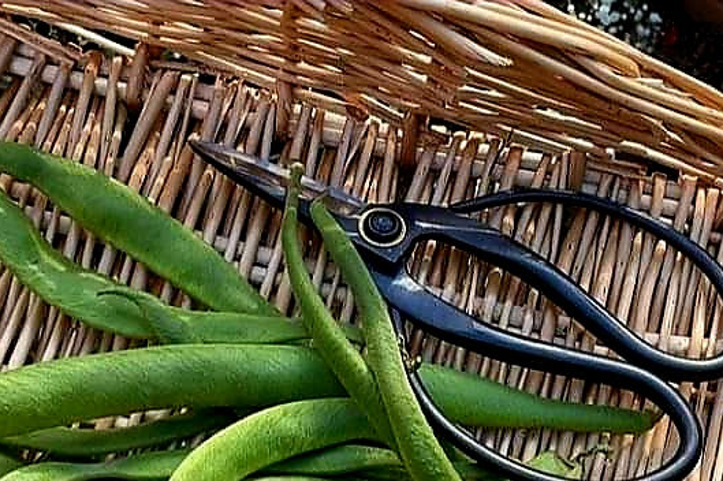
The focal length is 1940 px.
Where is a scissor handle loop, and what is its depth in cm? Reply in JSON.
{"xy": [573, 293], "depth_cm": 61.7}
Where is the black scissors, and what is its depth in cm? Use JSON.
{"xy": [495, 342], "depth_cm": 61.3}
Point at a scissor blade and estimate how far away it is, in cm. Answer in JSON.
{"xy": [269, 178], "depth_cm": 63.8}
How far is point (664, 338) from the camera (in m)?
0.63
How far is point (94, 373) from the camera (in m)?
0.60
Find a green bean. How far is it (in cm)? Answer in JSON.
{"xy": [435, 461], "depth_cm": 58.1}
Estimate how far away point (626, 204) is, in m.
0.65
